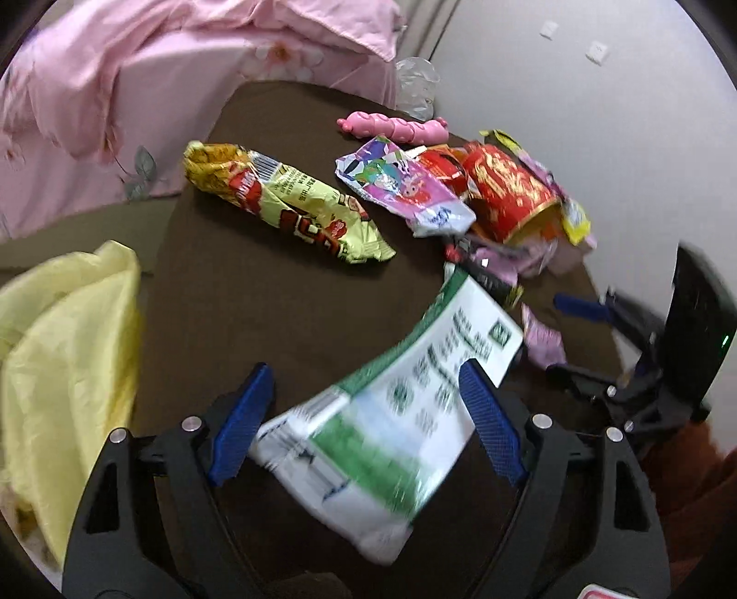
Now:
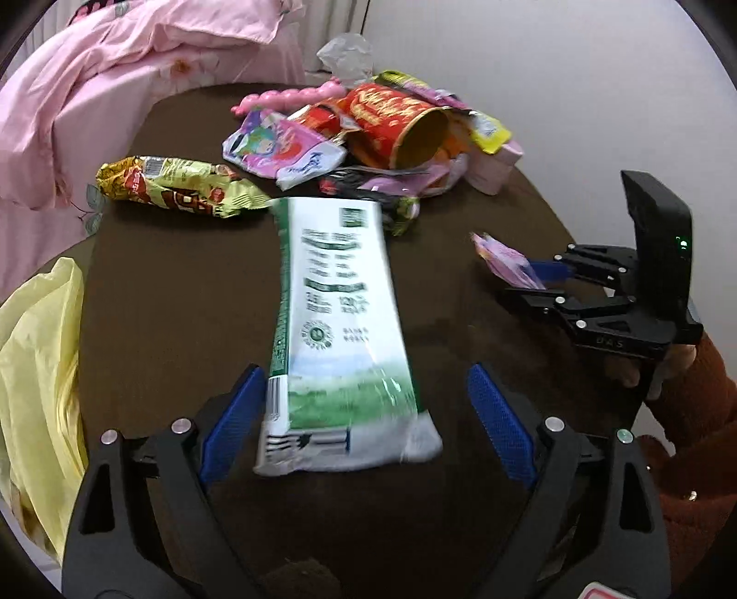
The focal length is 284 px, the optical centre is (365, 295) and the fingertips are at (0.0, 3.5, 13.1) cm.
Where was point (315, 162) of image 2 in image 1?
[443, 219]
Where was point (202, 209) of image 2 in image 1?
[328, 245]
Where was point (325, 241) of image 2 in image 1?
[467, 334]
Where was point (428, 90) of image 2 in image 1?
[540, 169]
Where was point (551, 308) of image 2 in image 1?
[599, 397]
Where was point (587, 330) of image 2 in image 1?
[633, 432]
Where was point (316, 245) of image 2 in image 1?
[458, 330]
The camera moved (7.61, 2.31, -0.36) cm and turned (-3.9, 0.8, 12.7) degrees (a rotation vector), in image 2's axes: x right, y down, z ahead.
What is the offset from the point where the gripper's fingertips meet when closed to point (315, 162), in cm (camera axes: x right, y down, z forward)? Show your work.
In image 1: (443, 219)
Lens distortion: too large to triangulate
Depth by eye: about 19.0 cm
Right of the camera: about -3.7 cm
Down from the camera: about -9.7 cm
Offset = (right, down, depth) - fingertips = (-3.7, -9.7, 19.0) - (0.0, 3.5, 13.1) = (-3.7, -13.2, 5.9) cm
Between the fingers? no
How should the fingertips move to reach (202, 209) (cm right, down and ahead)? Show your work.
In image 1: (328, 245)
Lens distortion: too large to triangulate
Depth by eye: about 16.1 cm
Right of the camera: about -10.9 cm
Down from the camera: about -5.7 cm
Offset = (right, down, depth) - fingertips = (-10.9, -5.7, 16.1) - (0.0, 3.5, 13.1) = (-10.9, -9.2, 3.0) cm
Between the fingers? no
